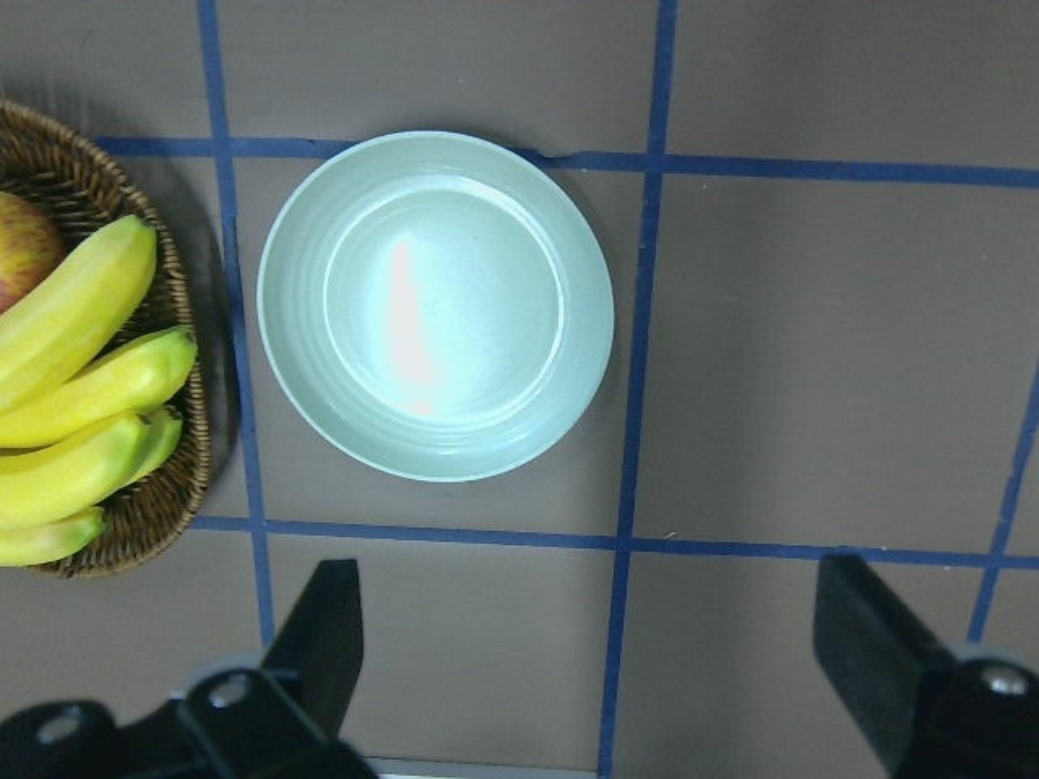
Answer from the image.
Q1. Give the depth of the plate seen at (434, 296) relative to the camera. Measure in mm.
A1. 434 millimeters

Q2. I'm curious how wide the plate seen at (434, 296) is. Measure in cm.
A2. 19.5 centimeters

